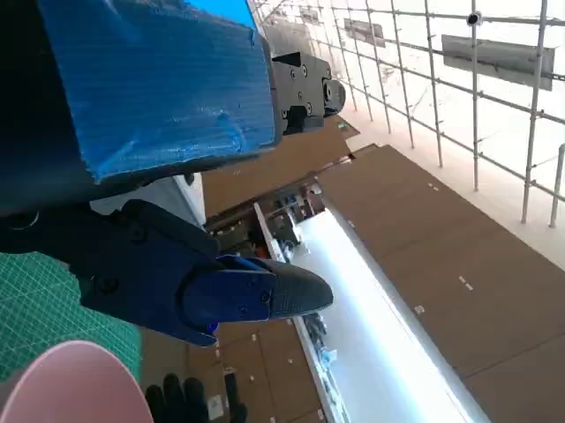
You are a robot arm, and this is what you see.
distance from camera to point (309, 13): 5.52 m
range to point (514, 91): 2.77 m
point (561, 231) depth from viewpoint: 2.74 m
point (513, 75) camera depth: 2.66 m
